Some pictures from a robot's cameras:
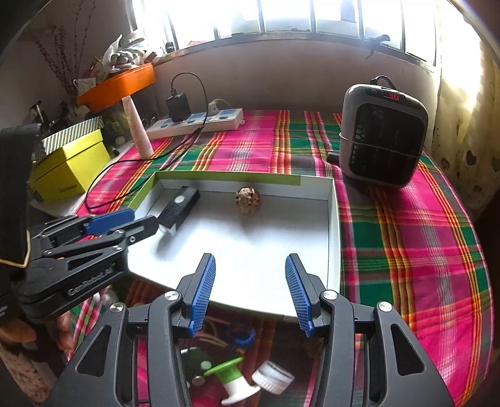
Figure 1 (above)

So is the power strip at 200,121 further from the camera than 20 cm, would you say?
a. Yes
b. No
a

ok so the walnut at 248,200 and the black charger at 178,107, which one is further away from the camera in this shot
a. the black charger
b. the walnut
a

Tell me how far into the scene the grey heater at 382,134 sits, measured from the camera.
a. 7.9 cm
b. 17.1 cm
b

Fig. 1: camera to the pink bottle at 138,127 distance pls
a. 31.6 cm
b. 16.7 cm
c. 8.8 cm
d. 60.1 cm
a

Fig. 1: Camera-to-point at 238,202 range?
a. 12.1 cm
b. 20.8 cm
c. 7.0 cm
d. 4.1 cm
b

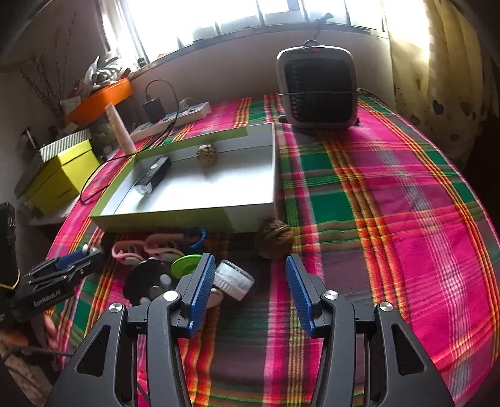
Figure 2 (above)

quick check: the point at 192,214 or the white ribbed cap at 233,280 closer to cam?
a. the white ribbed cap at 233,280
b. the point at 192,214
a

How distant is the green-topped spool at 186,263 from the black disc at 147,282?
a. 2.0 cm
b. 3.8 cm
b

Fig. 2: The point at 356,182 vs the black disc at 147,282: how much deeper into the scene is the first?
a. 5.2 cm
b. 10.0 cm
a

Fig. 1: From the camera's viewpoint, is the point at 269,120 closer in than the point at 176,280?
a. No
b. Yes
a

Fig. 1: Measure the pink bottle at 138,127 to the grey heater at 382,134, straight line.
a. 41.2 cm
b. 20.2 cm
a

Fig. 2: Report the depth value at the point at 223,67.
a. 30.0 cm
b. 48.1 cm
b

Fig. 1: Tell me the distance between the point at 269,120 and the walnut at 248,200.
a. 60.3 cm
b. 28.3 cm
b

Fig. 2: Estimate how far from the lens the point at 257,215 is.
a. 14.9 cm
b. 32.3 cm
a

